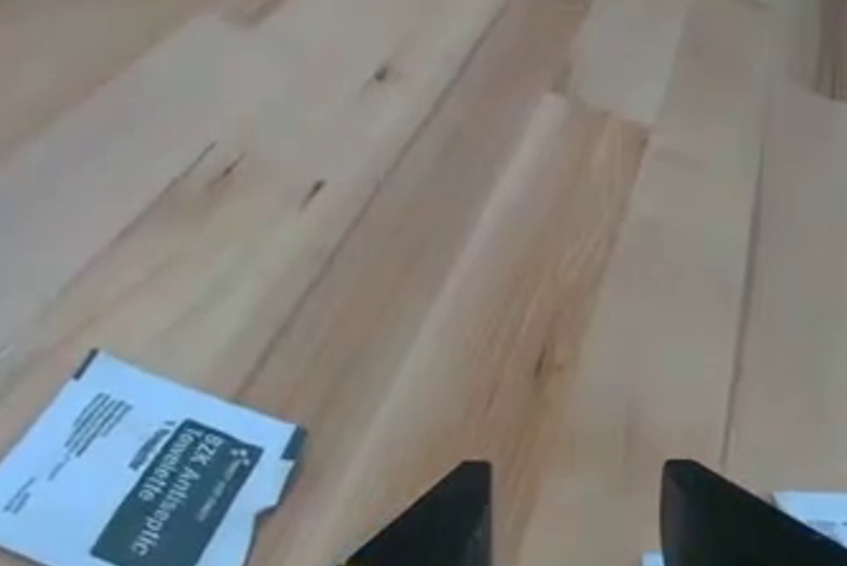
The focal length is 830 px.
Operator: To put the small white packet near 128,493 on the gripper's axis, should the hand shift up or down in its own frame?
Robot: Down
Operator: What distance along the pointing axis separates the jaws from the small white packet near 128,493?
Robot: 58 millimeters
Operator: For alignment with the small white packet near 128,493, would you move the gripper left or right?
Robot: Left
